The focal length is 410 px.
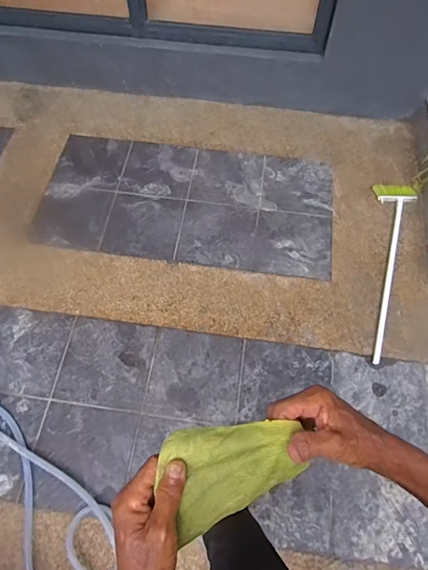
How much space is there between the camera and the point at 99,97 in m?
1.905

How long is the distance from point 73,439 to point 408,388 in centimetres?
107.4

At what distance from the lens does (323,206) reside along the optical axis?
165.1cm

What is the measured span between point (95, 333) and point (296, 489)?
0.810 metres

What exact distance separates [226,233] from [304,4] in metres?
1.023

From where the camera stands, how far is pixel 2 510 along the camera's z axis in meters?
1.173

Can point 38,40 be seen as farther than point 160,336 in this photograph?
Yes

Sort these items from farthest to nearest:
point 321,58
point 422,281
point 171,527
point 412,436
point 321,58 > point 422,281 > point 412,436 > point 171,527

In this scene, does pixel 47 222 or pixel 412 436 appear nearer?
pixel 412 436

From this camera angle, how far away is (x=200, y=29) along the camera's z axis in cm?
175.8

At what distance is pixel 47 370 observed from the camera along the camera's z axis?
1.352 meters

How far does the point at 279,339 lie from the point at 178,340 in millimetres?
350

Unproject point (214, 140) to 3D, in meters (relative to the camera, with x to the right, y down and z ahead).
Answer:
(0.002, -0.655, 1.830)

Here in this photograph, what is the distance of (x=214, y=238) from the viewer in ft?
5.211

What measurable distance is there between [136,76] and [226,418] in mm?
1559

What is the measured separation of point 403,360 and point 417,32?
1236 mm

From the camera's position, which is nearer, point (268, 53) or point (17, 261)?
point (17, 261)

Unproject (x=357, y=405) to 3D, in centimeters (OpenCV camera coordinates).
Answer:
(45.9, 38.6, 129.9)

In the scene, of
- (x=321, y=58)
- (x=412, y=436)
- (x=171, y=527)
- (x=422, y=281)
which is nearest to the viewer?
(x=171, y=527)

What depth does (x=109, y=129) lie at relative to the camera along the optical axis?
183.8 cm

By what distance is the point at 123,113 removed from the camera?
1.875 meters

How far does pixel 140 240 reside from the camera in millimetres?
1582

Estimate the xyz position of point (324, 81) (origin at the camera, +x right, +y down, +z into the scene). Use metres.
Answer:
(0.488, -0.901, 1.783)
